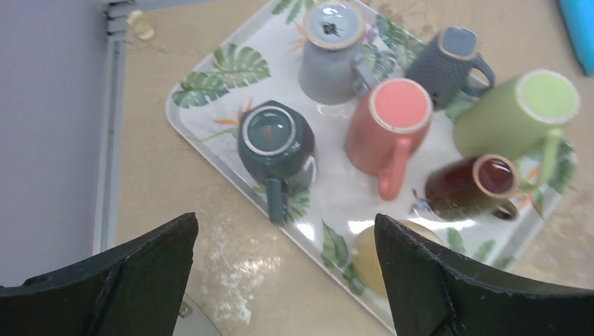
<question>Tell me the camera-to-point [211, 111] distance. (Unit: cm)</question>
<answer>40.3 cm</answer>
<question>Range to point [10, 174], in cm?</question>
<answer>31.2 cm</answer>
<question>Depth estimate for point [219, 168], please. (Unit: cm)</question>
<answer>37.0 cm</answer>
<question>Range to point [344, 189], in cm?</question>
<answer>36.2 cm</answer>
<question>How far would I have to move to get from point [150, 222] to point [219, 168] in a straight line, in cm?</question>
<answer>10.9 cm</answer>
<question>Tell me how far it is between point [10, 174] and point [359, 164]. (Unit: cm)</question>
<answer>37.5 cm</answer>
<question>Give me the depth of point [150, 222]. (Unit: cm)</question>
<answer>37.1 cm</answer>
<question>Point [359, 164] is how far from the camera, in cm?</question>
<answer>35.1 cm</answer>
